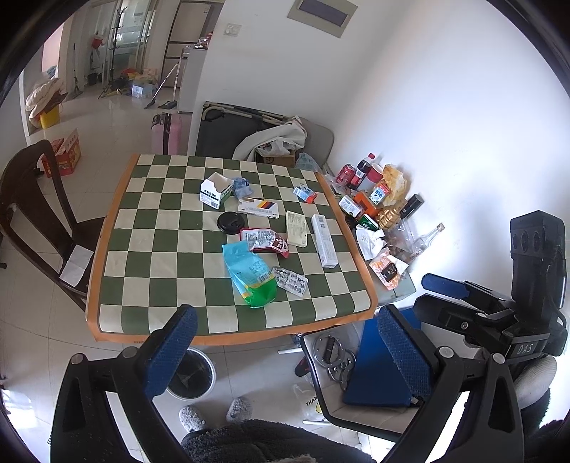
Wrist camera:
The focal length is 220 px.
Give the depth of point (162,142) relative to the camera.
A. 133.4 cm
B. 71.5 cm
A
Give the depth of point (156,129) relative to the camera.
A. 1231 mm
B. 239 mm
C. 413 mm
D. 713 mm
A
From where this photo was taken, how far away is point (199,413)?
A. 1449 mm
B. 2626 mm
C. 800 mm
C
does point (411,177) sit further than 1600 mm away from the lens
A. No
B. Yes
A
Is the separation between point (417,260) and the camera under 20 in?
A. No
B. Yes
A
